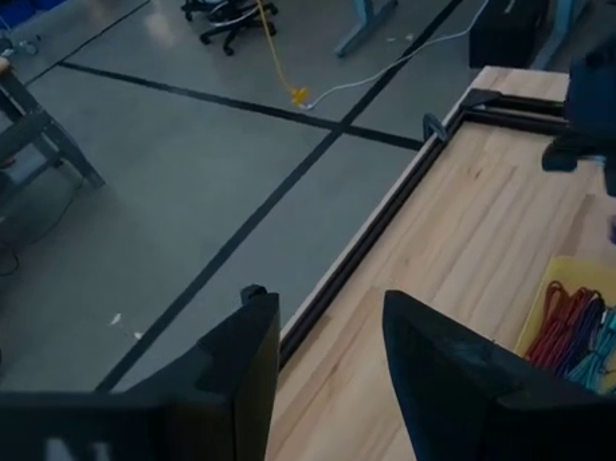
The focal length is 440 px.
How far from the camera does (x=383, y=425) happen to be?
0.545 meters

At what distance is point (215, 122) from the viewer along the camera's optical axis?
2.787m

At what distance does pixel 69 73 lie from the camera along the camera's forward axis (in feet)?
13.186

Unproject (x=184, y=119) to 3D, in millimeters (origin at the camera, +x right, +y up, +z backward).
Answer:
(-829, 742, -2908)

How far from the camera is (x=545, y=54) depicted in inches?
88.55

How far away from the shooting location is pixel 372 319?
64.4 centimetres

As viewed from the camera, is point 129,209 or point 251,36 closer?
point 129,209

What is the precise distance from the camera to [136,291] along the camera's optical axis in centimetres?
202.0

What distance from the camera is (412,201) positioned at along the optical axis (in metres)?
0.768

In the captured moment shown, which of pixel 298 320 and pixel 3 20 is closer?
pixel 298 320

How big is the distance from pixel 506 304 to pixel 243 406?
61.6cm

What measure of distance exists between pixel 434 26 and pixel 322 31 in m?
0.803

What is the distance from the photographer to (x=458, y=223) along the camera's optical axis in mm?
715

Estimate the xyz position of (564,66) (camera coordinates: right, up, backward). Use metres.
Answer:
(1.267, 0.813, -2.177)

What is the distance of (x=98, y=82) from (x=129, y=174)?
155.8cm

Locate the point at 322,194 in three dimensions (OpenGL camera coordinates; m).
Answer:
(0.070, 0.170, -2.104)

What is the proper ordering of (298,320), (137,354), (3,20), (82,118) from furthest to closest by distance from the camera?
(3,20)
(82,118)
(137,354)
(298,320)

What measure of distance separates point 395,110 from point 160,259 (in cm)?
145.9

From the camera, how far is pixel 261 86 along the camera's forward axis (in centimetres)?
291.9

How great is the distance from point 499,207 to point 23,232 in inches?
108.76

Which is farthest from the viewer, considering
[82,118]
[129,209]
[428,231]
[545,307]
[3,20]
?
[3,20]

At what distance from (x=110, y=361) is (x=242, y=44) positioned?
101.60 inches

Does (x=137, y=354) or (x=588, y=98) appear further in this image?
(x=137, y=354)
